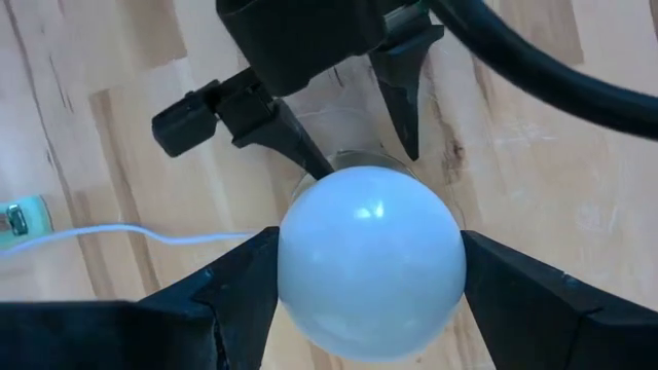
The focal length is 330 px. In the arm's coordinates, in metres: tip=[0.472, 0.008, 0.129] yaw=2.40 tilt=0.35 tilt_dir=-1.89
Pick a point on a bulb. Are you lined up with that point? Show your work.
Bulb: pixel (368, 262)
Where the gripper would land: (362, 246)
Error right in the picture ≈ 0.003 m
Error up in the picture ≈ 0.000 m
Picture right, in the arm's axes = (cos(yaw), sin(yaw)) = (cos(2.40), sin(2.40)) = (-0.737, 0.675)
Picture up, in the arm's axes = (-sin(yaw), cos(yaw)) = (-0.675, -0.737)
Move = error right × picture right + error up × picture up = 0.003 × (-0.737, 0.675) + 0.000 × (-0.675, -0.737) = (-0.002, 0.002) m
Goal = tip + move = (0.472, 0.008) + (-0.002, 0.002) = (0.470, 0.010) m
Length of the move = √((-0.002)² + 0.002²) = 0.003 m
Lined up (within 0.02 m)? 0.003 < 0.02, so yes
